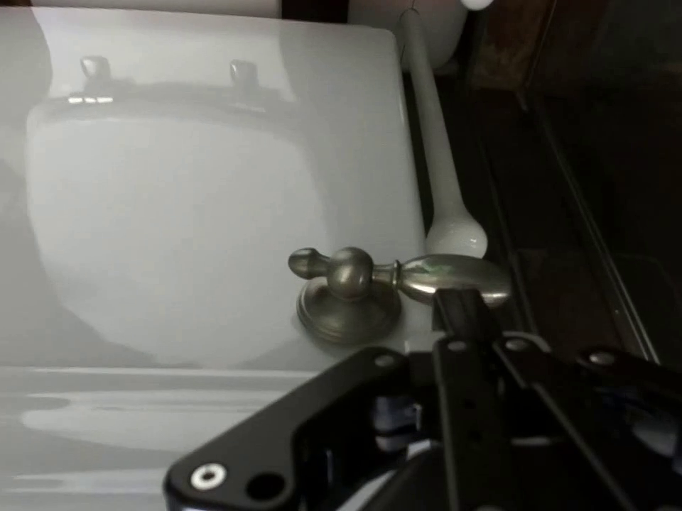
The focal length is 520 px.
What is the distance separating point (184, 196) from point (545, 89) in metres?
0.57

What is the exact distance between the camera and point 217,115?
318mm

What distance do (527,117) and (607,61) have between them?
144 millimetres

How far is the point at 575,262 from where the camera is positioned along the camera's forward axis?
0.48 meters

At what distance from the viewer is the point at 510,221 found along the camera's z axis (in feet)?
1.69

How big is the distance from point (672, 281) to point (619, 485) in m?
0.47

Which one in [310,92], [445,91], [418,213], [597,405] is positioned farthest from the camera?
[445,91]

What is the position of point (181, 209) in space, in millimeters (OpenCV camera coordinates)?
(-76, -22, 254)

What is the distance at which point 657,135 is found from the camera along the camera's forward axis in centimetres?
61.8

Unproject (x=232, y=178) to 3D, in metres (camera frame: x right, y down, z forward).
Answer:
(-0.056, -0.040, 0.273)

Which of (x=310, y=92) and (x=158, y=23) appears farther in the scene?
(x=158, y=23)

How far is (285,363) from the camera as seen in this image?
0.641 feet

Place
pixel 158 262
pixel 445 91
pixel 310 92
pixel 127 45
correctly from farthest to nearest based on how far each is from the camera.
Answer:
pixel 445 91 → pixel 127 45 → pixel 310 92 → pixel 158 262

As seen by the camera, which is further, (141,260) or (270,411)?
(141,260)

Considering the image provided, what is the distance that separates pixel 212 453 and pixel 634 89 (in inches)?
30.85

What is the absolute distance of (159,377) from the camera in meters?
0.19

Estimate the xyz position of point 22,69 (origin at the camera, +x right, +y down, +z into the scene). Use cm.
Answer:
(-20.8, -12.2, 35.2)

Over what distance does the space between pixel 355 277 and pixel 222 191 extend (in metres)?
0.10

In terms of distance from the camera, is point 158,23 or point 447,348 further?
point 158,23

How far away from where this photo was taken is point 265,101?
1.088 ft

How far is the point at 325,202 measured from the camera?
0.26 m

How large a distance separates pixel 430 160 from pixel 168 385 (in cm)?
31.5

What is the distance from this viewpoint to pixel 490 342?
13.2 centimetres
